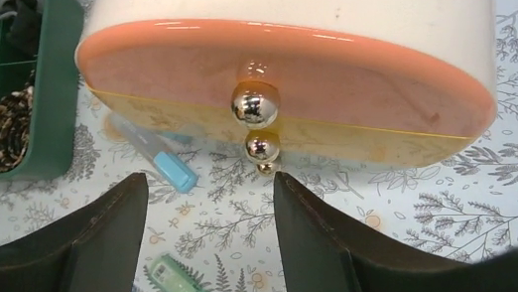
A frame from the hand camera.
1. To centre the blue-capped highlighter located at (147,143) in a zoomed-in view, which direction should the view window pan, right or left?
Left.
2. Mirror this picture across its horizontal midline: is the blue-capped highlighter located at (147,143) now right or left of centre?
Left.
